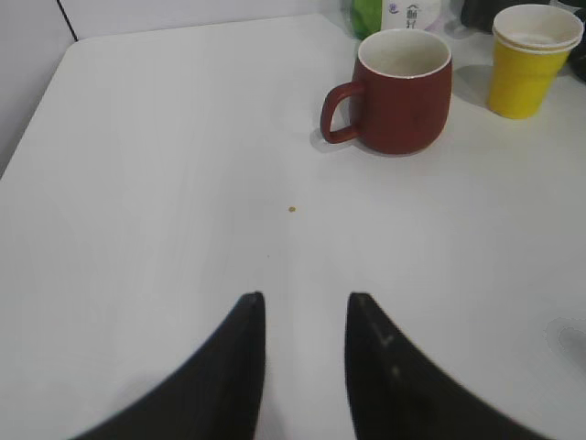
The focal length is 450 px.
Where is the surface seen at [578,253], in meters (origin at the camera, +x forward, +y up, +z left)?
(0.328, -0.035, -0.205)

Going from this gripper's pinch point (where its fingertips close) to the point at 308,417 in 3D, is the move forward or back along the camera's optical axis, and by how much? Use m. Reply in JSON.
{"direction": "forward", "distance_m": 0.148}

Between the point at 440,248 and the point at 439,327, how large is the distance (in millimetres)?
65

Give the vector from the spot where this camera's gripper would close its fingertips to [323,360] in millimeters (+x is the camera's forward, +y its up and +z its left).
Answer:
(170, -64, -17)

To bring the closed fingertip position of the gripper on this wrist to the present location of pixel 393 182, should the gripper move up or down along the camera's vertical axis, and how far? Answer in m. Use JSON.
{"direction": "up", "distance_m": 0.054}

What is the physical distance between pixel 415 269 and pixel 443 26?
1.205 feet

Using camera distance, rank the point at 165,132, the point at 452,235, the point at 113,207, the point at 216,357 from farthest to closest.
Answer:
the point at 165,132
the point at 113,207
the point at 452,235
the point at 216,357

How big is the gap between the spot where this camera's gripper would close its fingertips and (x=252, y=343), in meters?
0.028

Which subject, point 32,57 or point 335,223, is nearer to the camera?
point 335,223

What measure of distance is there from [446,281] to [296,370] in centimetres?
12.3

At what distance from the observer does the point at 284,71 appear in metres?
0.525

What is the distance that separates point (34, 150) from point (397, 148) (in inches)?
14.12

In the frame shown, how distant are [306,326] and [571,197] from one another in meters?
0.238

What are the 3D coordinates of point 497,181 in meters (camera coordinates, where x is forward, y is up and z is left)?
(0.381, 0.020, -0.172)

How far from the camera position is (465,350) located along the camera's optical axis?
0.286 metres

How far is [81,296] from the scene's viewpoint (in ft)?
1.107

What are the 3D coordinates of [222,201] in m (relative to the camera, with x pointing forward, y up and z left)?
(0.391, 0.003, 0.061)

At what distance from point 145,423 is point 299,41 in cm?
55.6

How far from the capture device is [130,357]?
11.88 inches

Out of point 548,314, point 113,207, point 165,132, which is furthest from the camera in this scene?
point 165,132

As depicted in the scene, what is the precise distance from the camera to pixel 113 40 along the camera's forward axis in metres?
0.602

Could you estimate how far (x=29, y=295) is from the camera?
342 millimetres

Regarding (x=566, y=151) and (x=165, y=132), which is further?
(x=165, y=132)

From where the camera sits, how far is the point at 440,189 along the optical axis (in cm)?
38.0

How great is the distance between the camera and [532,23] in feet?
1.393

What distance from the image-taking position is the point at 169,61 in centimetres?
55.8

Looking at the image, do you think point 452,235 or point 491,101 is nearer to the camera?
point 452,235
